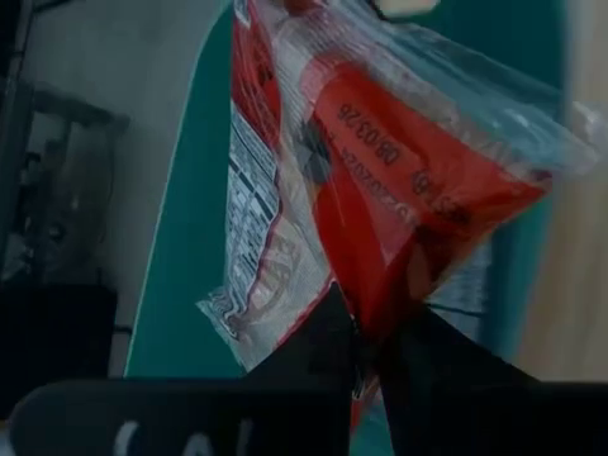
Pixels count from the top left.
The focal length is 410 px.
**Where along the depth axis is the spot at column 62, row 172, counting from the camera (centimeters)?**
266.3 cm

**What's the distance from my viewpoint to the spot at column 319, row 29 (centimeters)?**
10.2 cm

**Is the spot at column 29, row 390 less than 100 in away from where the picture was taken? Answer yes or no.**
yes

